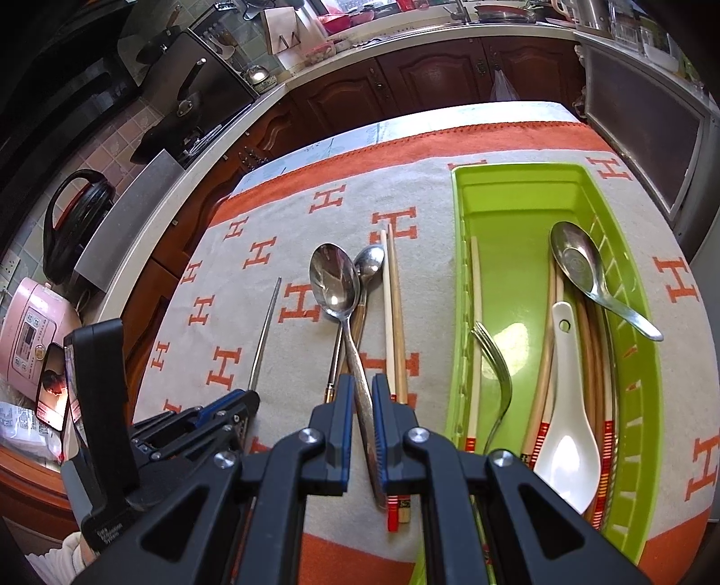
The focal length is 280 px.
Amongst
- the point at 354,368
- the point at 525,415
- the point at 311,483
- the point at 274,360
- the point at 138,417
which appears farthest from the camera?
the point at 138,417

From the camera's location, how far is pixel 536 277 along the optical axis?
169 millimetres

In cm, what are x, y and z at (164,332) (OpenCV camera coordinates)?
(-30.9, 3.5, 35.1)

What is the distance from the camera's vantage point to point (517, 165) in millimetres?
170

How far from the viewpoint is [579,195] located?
16.0 centimetres

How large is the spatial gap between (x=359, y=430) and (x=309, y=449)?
106mm

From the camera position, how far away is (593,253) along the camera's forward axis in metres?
0.142

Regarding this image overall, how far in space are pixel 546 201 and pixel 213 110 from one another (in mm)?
1131

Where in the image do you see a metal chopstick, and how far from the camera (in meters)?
(263, 335), 0.251 meters

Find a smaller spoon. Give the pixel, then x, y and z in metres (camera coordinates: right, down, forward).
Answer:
(370, 263), at (0.008, -0.039, 0.228)

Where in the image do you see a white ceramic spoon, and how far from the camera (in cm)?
(567, 419), 11.0 cm

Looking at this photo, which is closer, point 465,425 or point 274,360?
point 465,425

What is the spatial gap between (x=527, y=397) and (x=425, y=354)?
7.5 cm

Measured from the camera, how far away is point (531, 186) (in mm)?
179

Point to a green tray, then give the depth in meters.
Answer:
(518,189), 0.186 meters

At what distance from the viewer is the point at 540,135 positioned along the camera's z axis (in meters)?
0.240

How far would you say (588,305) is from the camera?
138 mm

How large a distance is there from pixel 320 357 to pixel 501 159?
278 mm

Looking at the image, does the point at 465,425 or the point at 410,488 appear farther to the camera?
the point at 465,425

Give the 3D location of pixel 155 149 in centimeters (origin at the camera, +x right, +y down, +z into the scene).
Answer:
(-63.4, -49.6, 55.9)

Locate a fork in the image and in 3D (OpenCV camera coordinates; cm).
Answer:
[495, 360], at (8.1, 3.0, 15.0)

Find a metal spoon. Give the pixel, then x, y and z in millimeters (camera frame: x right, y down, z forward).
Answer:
[581,266], at (151, -30, 143)

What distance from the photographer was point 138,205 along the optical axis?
409 mm
